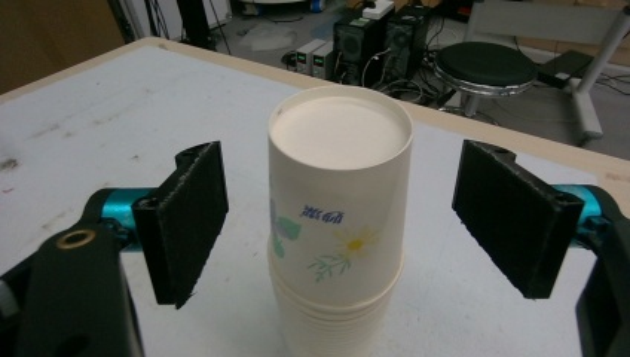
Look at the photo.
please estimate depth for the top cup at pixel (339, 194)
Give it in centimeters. 11.3 centimeters
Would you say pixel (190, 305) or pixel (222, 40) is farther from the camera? pixel (222, 40)
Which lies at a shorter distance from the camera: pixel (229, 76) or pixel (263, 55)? pixel (229, 76)
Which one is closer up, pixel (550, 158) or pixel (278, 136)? pixel (278, 136)
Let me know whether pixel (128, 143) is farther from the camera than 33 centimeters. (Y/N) Y
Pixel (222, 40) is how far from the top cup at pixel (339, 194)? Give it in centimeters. 254.1 centimeters
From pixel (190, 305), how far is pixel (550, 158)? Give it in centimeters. 43.0 centimeters
